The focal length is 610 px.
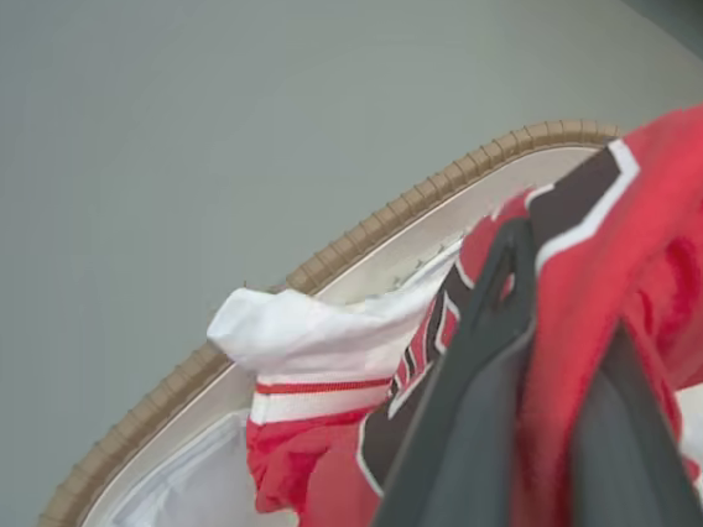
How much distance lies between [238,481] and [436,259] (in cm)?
12.0

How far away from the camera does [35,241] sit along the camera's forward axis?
1.406ft

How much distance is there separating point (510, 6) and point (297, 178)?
0.705ft

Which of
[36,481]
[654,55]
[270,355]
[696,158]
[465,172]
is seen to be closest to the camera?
[696,158]

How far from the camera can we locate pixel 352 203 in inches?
16.18

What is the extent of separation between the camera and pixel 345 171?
0.420 metres

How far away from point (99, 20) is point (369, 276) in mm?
338

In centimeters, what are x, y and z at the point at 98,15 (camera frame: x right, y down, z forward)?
(-17.9, -18.0, 48.1)

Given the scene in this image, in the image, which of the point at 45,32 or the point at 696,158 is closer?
the point at 696,158

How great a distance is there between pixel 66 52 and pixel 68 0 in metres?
0.047

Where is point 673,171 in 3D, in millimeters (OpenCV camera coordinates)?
(48, -14, 82)

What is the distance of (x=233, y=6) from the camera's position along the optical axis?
47.3 centimetres

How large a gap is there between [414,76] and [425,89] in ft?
0.046

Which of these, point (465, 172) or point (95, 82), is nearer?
point (465, 172)

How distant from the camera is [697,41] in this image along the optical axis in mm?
421

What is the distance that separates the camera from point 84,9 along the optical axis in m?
0.484

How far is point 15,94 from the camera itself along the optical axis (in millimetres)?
465

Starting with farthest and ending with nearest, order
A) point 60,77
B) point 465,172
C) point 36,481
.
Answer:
point 60,77, point 36,481, point 465,172

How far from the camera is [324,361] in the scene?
24.0cm

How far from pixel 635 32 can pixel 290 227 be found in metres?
0.303

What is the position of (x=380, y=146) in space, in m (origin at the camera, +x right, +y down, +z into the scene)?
(0.020, -0.081, 0.423)

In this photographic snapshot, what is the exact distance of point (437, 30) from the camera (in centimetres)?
44.9

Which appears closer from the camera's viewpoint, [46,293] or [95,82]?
[46,293]
